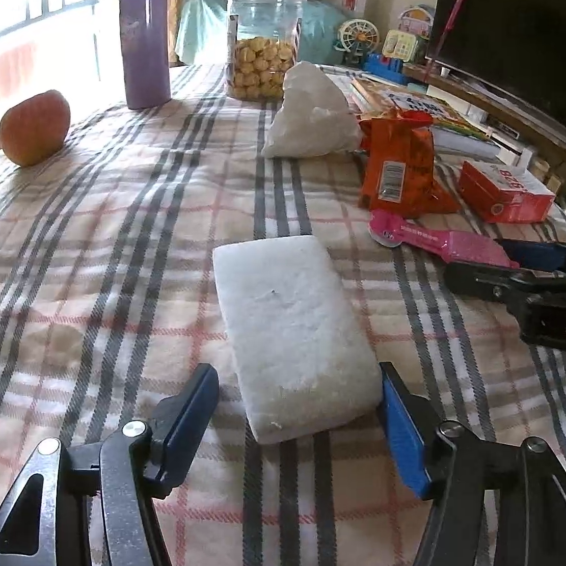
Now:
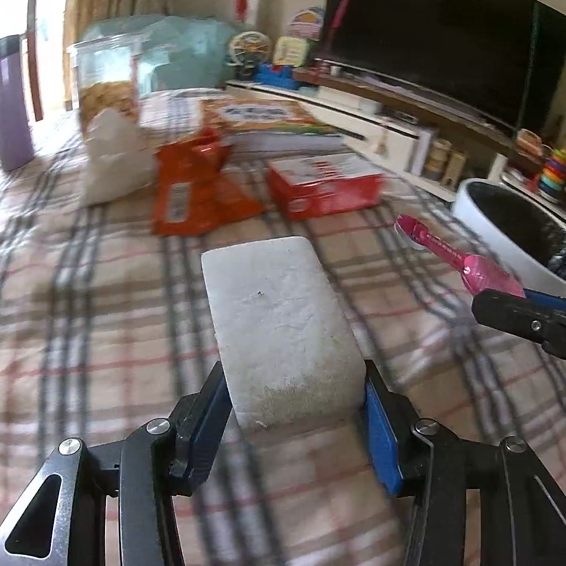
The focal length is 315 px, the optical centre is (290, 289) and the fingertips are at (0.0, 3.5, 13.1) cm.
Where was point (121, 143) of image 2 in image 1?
[327, 101]
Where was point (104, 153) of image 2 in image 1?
[314, 105]
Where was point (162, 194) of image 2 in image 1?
[373, 168]
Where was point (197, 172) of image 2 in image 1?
[411, 155]
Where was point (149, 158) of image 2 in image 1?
[355, 124]
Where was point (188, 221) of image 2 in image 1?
[402, 203]
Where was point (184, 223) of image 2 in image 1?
[398, 204]
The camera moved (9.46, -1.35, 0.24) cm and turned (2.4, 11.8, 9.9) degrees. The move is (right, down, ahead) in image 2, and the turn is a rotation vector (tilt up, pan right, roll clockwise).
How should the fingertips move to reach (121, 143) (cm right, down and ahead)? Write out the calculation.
In image 1: (327, 101)
Lens distortion: too large to triangulate
Estimated depth ≈ 19.9 cm
Right of the camera ≈ -13.1 cm
Down from the camera ≈ -11.3 cm
Offset = (right, down, depth) - fingertips = (-13.1, -11.3, 19.9) - (0.0, 3.5, 13.1) = (-13.1, -14.8, 6.8) cm
Is that point where the fingertips would close? no
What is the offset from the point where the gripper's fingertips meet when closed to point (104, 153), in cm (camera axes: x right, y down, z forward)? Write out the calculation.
In image 1: (314, 105)
Lens distortion: too large to triangulate
Estimated depth ≈ 19.5 cm
Right of the camera ≈ -14.4 cm
Down from the camera ≈ -10.5 cm
Offset = (right, down, depth) - fingertips = (-14.4, -10.5, 19.5) - (0.0, 3.5, 13.1) = (-14.4, -14.0, 6.4) cm
Is that point where the fingertips would close? no
